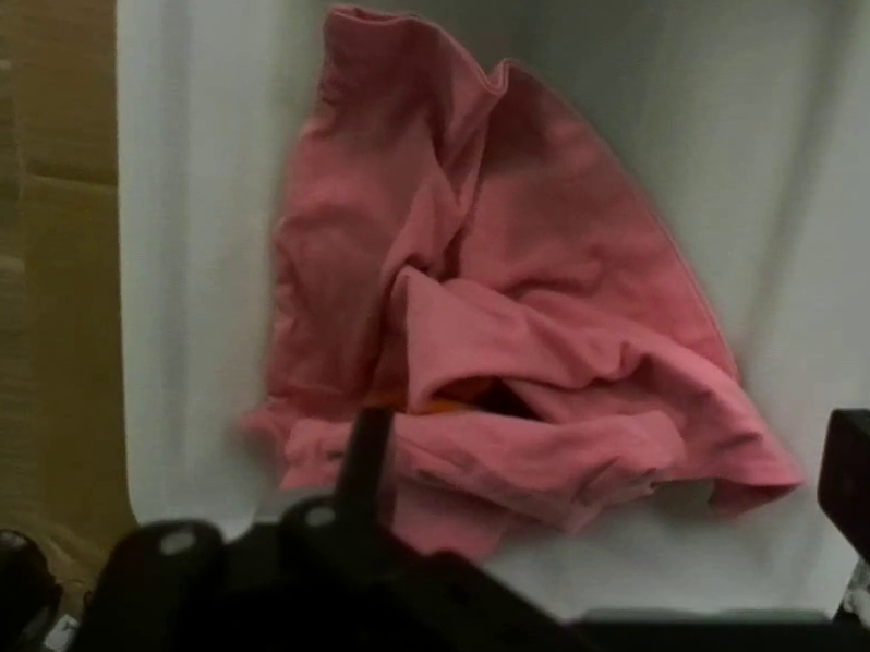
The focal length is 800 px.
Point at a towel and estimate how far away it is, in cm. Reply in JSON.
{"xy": [488, 301], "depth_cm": 29.6}
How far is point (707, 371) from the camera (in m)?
0.291
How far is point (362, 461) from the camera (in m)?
0.132
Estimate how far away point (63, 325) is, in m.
0.397
